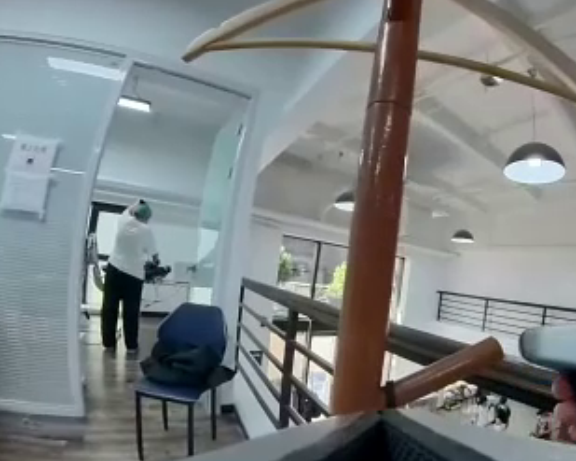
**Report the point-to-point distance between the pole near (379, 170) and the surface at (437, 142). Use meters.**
4.70

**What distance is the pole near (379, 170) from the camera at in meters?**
0.18

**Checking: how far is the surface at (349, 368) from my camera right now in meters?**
0.17

